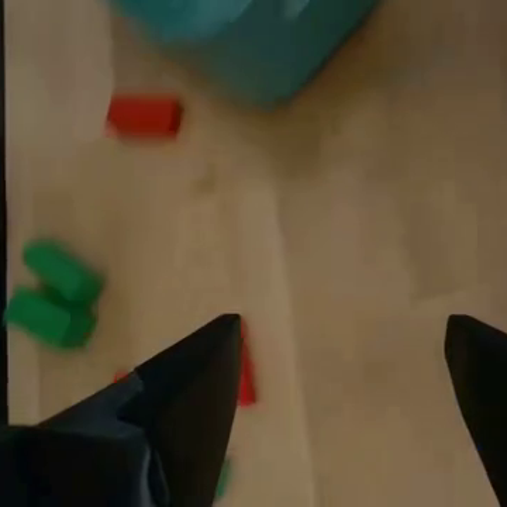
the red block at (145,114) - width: 1.4 inches
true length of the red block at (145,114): 2.4 inches
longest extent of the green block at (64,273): 2.8 inches
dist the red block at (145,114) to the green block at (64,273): 5.6 inches
